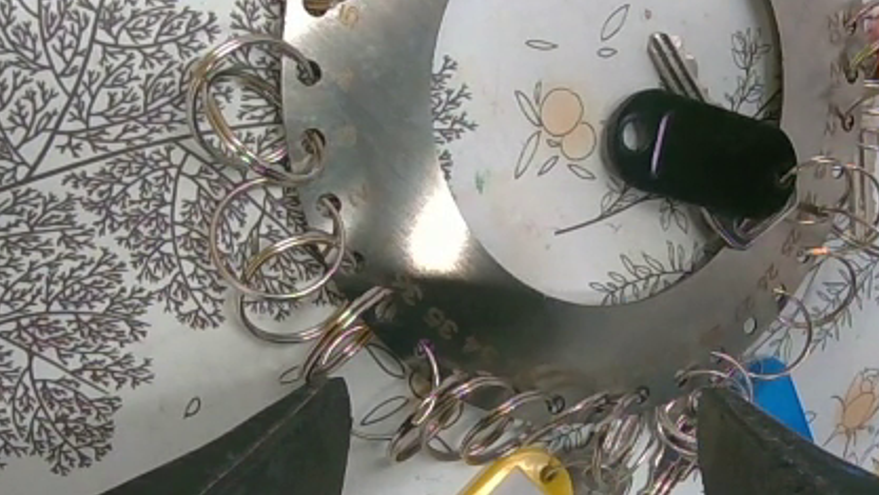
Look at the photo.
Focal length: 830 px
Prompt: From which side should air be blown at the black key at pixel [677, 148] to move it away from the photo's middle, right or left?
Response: left

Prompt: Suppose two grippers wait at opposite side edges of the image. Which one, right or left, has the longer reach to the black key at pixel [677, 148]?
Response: left

